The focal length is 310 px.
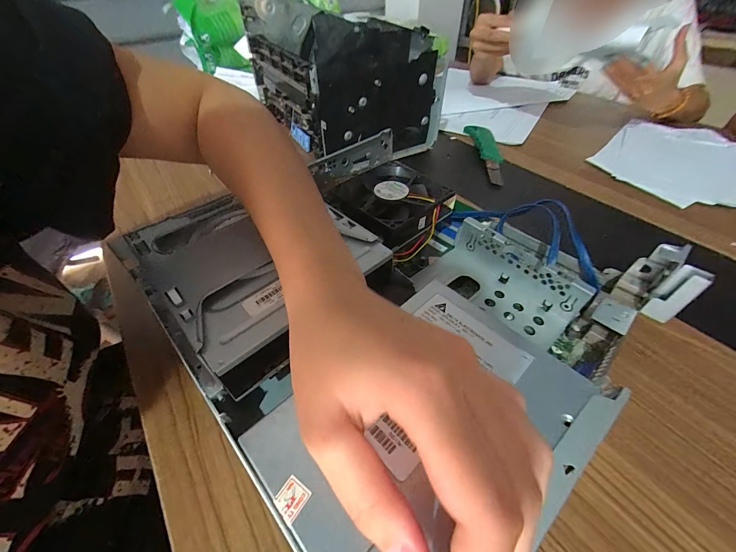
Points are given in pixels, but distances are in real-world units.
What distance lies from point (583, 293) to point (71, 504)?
1.522 ft

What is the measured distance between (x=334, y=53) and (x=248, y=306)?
332 millimetres

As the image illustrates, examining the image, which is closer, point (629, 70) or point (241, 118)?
point (241, 118)

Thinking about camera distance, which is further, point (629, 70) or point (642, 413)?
point (629, 70)

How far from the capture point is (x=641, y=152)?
1.660 feet

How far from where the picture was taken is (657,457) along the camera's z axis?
21.7cm

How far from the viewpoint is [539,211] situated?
1.262 ft

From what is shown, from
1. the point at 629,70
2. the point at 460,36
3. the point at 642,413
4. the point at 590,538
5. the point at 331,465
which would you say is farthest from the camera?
the point at 460,36

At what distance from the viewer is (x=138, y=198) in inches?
17.15

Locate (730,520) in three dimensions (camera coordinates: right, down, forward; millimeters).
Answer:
(226, 153, 194)

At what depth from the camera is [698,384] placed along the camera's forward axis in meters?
0.251

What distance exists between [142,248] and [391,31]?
15.07 inches

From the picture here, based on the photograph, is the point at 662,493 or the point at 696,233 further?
the point at 696,233

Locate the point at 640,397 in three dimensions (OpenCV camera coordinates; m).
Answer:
(0.213, 0.095, 0.244)

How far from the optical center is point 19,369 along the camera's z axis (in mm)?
186

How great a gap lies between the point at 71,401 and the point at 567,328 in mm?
399

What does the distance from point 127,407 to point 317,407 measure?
33.5 cm

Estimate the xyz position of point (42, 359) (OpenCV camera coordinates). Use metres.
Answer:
(-0.211, 0.054, 0.202)

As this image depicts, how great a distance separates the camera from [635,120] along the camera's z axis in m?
0.584

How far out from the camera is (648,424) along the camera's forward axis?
23.1 cm

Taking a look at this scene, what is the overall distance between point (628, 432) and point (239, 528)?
0.900 feet

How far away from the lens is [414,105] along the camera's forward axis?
18.80 inches

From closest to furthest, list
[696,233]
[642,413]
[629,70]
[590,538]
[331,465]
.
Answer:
1. [331,465]
2. [590,538]
3. [642,413]
4. [696,233]
5. [629,70]
